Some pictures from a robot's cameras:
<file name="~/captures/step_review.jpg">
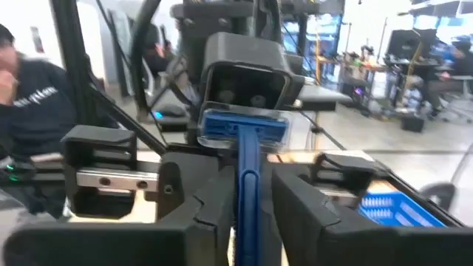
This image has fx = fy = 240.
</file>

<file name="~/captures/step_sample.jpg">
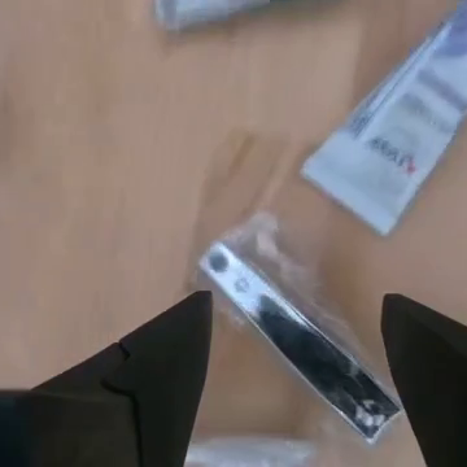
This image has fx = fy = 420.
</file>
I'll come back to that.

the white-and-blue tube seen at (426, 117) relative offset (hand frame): 4.1 cm to the right, 4.4 cm up and 4.4 cm forward.
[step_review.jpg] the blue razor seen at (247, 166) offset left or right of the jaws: 0.5 cm to the left.
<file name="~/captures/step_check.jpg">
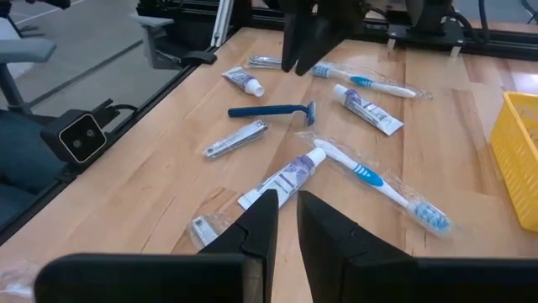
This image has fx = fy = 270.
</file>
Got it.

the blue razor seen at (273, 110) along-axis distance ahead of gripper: 26.0 cm.
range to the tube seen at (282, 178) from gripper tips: 16.2 cm.
